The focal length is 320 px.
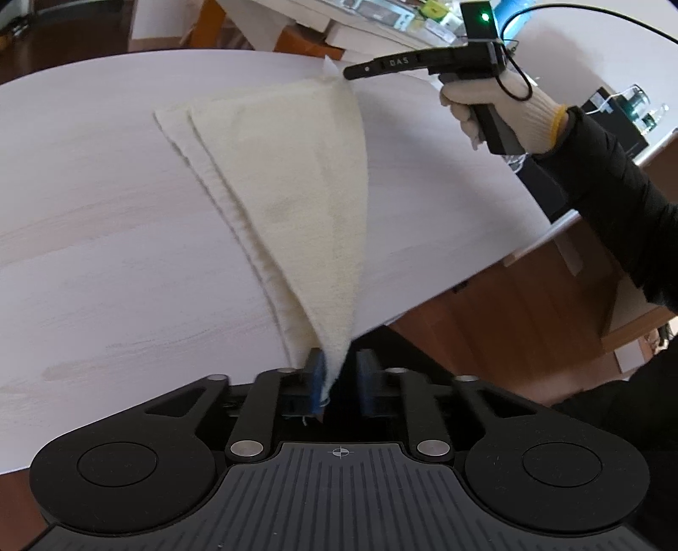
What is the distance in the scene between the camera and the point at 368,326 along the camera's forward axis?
0.691 ft

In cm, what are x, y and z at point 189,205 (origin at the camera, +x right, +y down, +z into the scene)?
(-10.1, -5.0, 19.0)

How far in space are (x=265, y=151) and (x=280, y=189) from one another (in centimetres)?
4.5

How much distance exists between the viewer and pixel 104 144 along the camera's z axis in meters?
0.178

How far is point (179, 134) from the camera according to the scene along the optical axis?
8.42 inches

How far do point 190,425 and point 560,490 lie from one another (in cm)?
8.2

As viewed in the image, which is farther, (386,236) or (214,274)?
(386,236)

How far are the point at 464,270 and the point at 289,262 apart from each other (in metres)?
0.173

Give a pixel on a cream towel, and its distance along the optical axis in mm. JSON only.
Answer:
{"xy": [293, 195], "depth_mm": 234}

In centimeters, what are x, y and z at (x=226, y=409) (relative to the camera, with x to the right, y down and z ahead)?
(-3.2, 3.7, 8.1)

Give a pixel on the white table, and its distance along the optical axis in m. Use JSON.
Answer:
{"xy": [106, 212], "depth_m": 0.160}

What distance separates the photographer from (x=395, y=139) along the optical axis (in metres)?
0.354

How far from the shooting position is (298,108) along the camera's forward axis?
0.299m

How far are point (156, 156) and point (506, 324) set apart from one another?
163.7 cm

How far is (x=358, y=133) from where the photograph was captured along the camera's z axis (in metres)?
0.320

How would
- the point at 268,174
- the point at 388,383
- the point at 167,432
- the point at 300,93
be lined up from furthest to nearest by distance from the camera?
the point at 300,93
the point at 268,174
the point at 388,383
the point at 167,432

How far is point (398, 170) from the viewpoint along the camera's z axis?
1.047 ft

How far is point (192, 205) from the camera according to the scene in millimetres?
191

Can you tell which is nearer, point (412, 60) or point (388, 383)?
point (388, 383)
